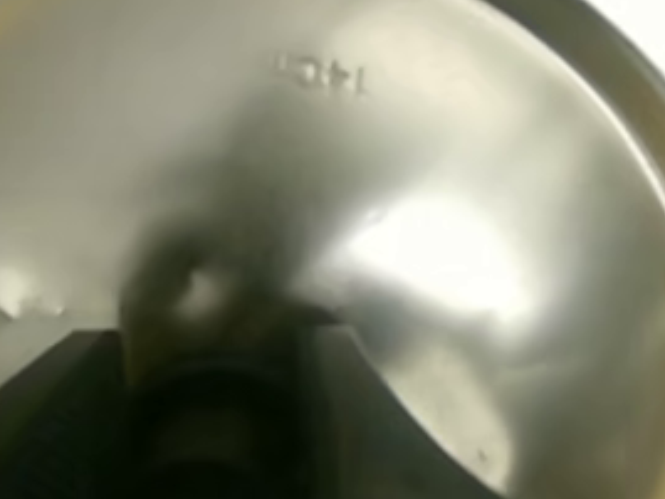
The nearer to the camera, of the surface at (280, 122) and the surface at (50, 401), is the surface at (50, 401).
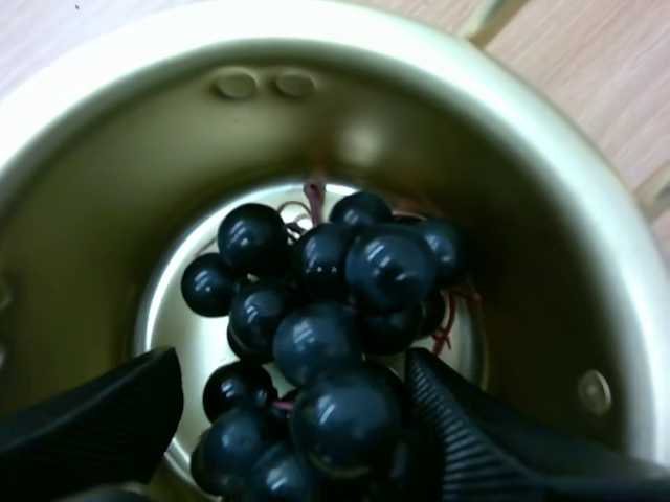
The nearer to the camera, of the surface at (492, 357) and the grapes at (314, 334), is the grapes at (314, 334).
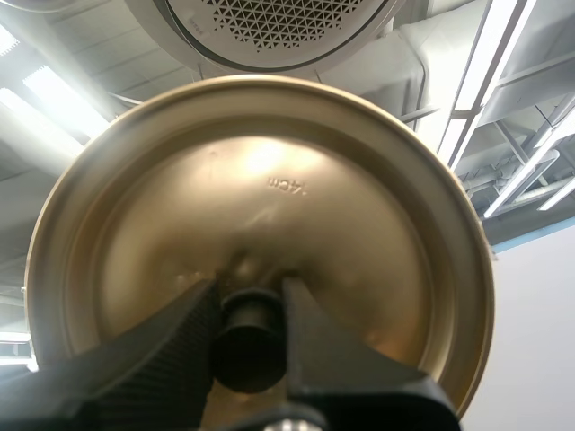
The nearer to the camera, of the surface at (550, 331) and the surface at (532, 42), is the surface at (550, 331).
